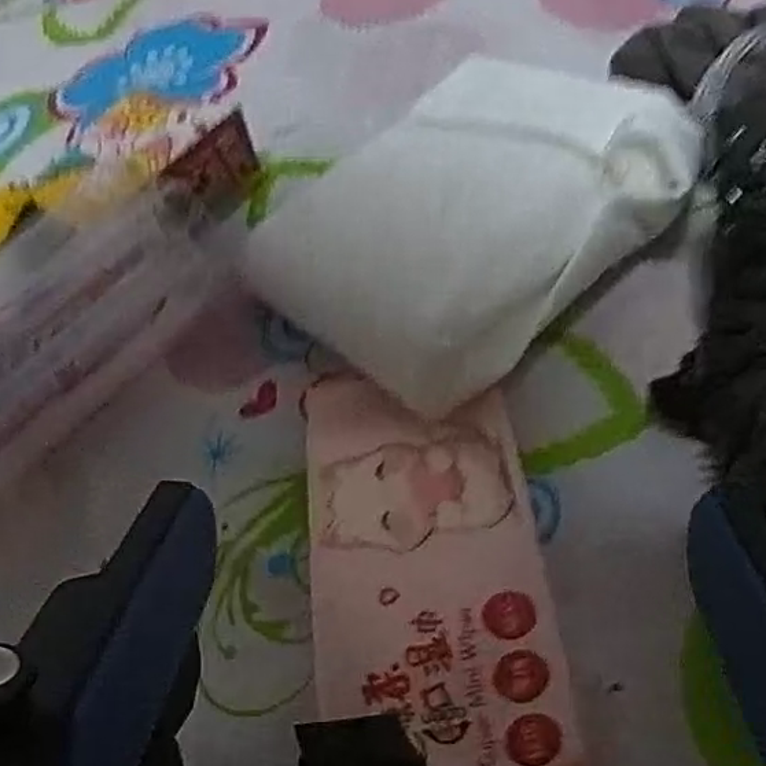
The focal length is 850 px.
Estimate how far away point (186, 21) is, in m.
0.33
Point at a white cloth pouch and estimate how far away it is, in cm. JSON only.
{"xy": [445, 239], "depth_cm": 16.7}
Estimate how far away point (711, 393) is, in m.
0.15
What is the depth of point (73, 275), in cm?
17.1
